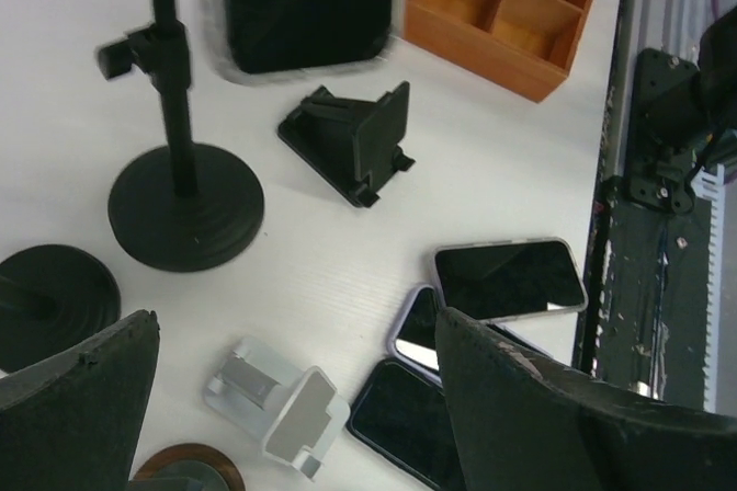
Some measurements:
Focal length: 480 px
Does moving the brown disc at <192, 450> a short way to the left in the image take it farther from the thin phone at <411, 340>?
Yes.

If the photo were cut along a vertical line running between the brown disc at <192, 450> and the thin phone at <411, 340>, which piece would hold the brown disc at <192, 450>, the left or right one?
Left.

